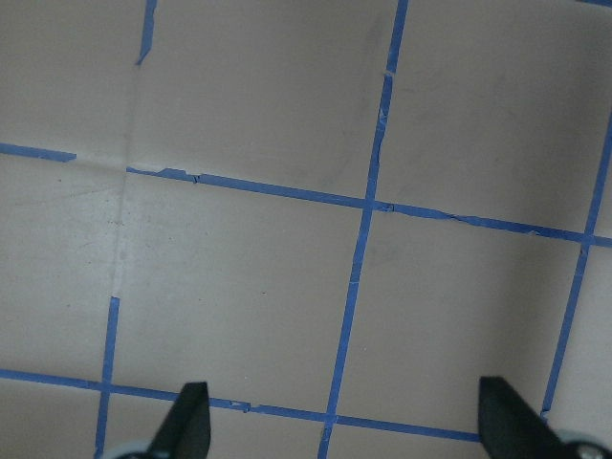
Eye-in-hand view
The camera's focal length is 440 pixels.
### From the viewpoint of this shot, is the point at (95, 63) under 200 millimetres away?
A. Yes B. No
B

### What depth does the camera see the point at (46, 95) at?
A. 443 millimetres B. 772 millimetres
A

### Quick one: depth of the point at (257, 187)?
A. 706 millimetres B. 298 millimetres C. 459 millimetres
C

### Where along the depth axis is the point at (380, 209), counting from the camera?
A. 2985 millimetres B. 465 millimetres C. 864 millimetres D. 1606 millimetres
B

### Report the depth value at the point at (326, 366).
A. 485 millimetres B. 254 millimetres C. 133 millimetres
A

### How far from the camera would you say the point at (83, 329) is?
A. 286 millimetres B. 1297 millimetres C. 784 millimetres D. 474 millimetres
D

### Judging from the image, how far is the point at (387, 383) from the point at (380, 209)?
A. 388 millimetres B. 192 millimetres
B

### How far off is the point at (387, 383) from whoever took this picture?
A. 767 millimetres B. 489 millimetres
B

